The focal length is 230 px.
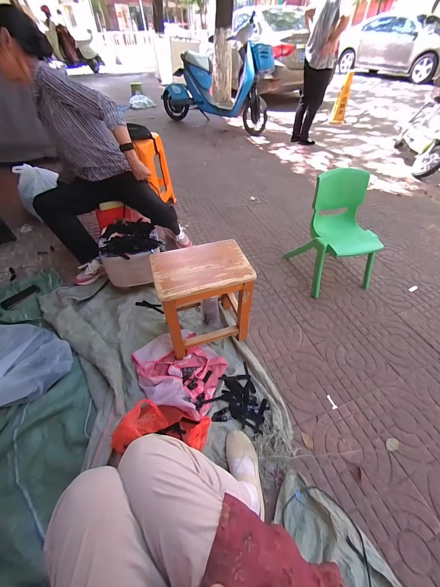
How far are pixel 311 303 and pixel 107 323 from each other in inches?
37.14

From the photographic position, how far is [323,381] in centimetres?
88.4

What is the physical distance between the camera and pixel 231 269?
75.7 cm

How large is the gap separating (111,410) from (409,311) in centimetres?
133.0

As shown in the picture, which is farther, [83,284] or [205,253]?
[83,284]

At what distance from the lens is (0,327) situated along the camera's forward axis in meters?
0.786

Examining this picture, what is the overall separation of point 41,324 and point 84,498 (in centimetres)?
79.5

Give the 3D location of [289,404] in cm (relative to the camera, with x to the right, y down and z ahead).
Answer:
(25.0, 40.2, 83.0)

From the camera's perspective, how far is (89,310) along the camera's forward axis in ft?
3.330

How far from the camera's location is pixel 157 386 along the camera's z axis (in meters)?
0.797

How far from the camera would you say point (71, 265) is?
1.248 metres

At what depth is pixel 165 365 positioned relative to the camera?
34.97 inches

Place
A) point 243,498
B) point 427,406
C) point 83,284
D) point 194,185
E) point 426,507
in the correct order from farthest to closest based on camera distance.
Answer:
point 194,185 > point 83,284 > point 427,406 > point 426,507 > point 243,498

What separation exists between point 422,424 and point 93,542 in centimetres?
99.9

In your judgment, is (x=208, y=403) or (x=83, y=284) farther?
(x=83, y=284)

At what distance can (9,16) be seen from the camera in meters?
0.950

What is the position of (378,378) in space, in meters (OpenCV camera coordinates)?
(0.617, 0.331, 0.896)

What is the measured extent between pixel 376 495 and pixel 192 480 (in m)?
0.619

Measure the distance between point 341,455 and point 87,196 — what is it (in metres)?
1.603

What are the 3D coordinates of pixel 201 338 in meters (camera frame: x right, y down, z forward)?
(-0.072, 0.175, 0.888)

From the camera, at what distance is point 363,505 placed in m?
0.655

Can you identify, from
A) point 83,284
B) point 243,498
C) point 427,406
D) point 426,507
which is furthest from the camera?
point 83,284

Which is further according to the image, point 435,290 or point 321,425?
point 435,290
